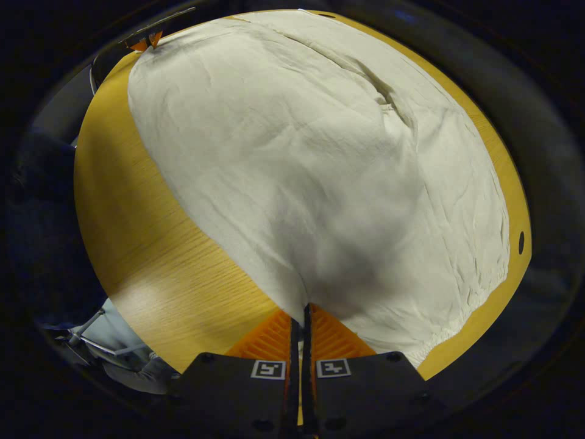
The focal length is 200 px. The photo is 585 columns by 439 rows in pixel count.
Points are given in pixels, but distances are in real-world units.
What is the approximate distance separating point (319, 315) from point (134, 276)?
0.163m

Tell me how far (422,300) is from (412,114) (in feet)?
0.788

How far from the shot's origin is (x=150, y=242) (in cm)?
13.0

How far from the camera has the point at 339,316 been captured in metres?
0.142

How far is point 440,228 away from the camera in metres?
0.163

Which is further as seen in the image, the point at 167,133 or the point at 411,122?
the point at 411,122

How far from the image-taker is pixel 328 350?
0.073 metres

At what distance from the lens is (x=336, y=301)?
0.143m

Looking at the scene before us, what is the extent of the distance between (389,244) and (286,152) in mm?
121

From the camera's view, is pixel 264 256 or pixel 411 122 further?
pixel 411 122

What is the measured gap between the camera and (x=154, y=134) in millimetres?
133

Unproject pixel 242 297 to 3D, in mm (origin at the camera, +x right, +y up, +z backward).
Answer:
(-39, -68, -138)

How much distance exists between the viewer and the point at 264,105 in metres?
0.146

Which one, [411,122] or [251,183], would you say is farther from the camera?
[411,122]

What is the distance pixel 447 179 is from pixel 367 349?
0.708ft

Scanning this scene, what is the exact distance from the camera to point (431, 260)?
0.159 metres

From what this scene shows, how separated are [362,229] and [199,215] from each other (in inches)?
4.95

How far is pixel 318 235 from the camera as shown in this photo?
0.144m

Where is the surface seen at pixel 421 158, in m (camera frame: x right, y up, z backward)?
(0.136, 0.075, -0.166)

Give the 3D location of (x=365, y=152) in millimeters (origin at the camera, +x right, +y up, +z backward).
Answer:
(62, 65, -152)
